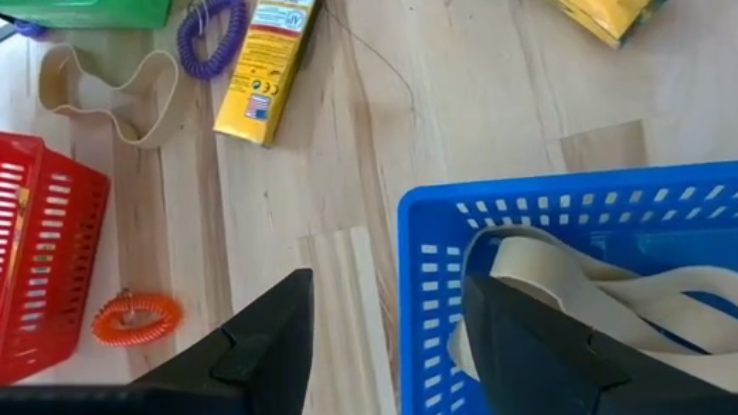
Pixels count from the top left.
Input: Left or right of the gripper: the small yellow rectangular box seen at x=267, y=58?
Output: Confirmed: left.
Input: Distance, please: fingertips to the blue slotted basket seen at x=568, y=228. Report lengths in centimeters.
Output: The blue slotted basket seen at x=568, y=228 is 10.9cm away.
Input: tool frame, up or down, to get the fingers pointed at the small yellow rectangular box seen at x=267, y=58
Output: You'd move up.
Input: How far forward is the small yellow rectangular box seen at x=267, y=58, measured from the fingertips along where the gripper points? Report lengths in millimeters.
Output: About 168mm.
